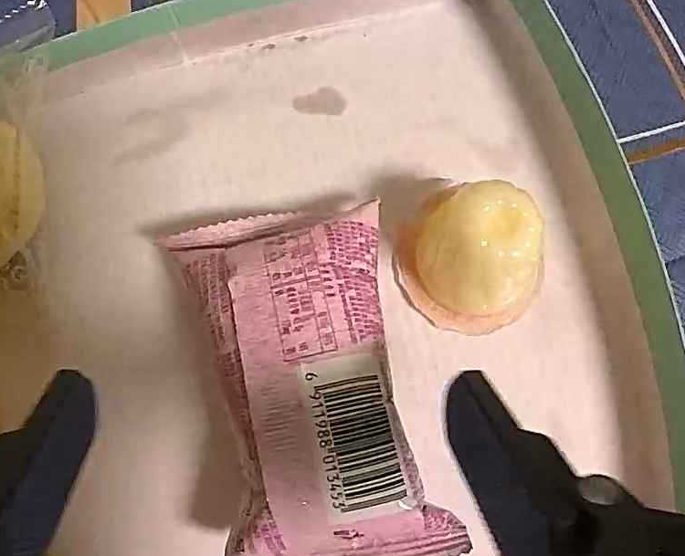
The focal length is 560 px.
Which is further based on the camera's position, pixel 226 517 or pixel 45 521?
pixel 226 517

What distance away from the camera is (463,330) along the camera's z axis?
17.0cm

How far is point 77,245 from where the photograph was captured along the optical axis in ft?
0.58

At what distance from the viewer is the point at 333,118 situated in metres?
0.19

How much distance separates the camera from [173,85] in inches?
7.47

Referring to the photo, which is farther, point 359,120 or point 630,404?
point 359,120

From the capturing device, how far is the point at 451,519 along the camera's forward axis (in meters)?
0.13

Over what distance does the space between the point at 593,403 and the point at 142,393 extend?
144 millimetres

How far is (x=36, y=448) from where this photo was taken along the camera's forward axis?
0.250 feet

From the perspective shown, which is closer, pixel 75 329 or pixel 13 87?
pixel 13 87

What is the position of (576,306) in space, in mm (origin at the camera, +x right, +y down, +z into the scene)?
(77, 10, 172)

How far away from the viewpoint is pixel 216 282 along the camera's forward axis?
0.15 meters

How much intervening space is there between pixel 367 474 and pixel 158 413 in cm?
7.6

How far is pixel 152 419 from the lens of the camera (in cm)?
16.6

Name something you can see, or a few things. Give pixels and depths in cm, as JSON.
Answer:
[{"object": "pink packet", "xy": [324, 388], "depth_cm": 13.0}, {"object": "pale jelly cup", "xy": [479, 252], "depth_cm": 14.3}]

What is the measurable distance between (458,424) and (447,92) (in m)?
0.13

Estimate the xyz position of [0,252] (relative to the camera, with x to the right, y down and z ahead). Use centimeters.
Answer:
(-10.5, -0.6, 15.0)

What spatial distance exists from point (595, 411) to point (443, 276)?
2.75 inches
